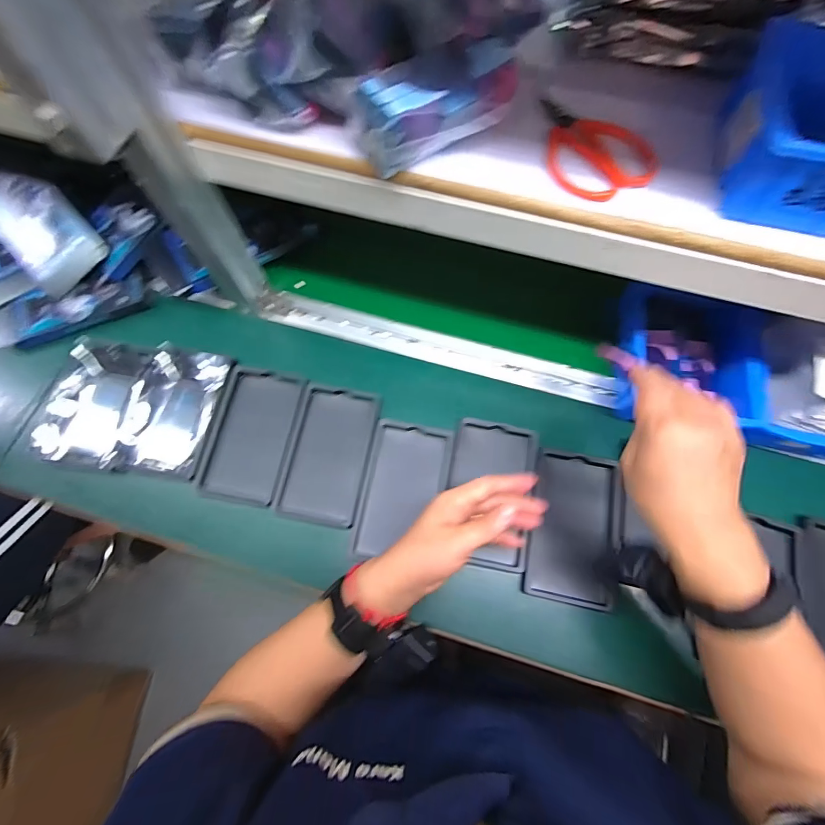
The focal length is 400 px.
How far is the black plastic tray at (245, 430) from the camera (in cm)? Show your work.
Opposite edges: (271, 373), (234, 501)
True span ≈ 15.8 cm
Apparent span = sqrt((271 - 234)^2 + (501 - 373)^2) = 133 px
Depth = focal length * true span / apparent span = 400 * 15.8 / 133 = 47.5 cm
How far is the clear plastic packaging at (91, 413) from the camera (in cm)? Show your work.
Opposite edges: (104, 342), (72, 465)
True span ≈ 15.3 cm
Apparent span = sqrt((104 - 72)^2 + (465 - 342)^2) = 127 px
Depth = focal length * true span / apparent span = 400 * 15.3 / 127 = 48.2 cm
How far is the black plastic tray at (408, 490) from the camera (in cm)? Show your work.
Opposite edges: (394, 422), (362, 560)
True span ≈ 16.1 cm
Apparent span = sqrt((394 - 362)^2 + (560 - 422)^2) = 142 px
Depth = focal length * true span / apparent span = 400 * 16.1 / 142 = 45.4 cm
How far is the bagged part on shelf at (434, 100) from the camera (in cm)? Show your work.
Opposite edges: (357, 140), (517, 65)
True span ≈ 13.3 cm
Apparent span = sqrt((517 - 357)^2 + (140 - 65)^2) = 177 px
Depth = focal length * true span / apparent span = 400 * 13.3 / 177 = 30.1 cm
